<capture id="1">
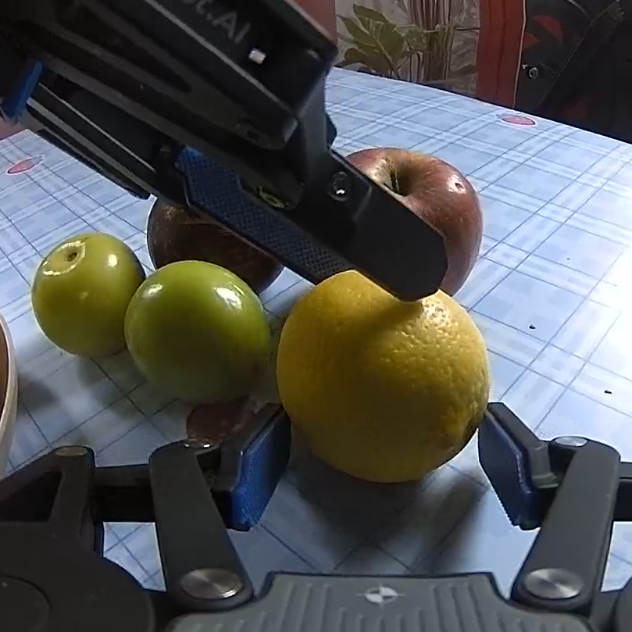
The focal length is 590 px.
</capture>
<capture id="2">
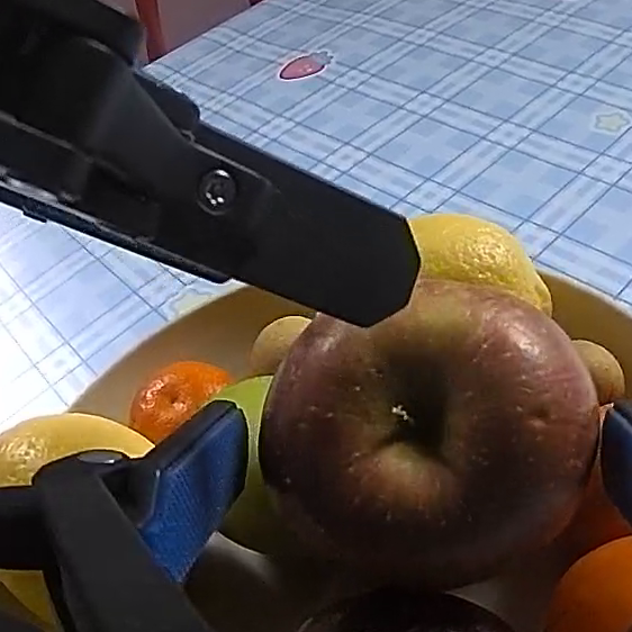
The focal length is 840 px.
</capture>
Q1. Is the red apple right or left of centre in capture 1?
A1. Right.

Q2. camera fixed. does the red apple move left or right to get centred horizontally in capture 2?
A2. Left.

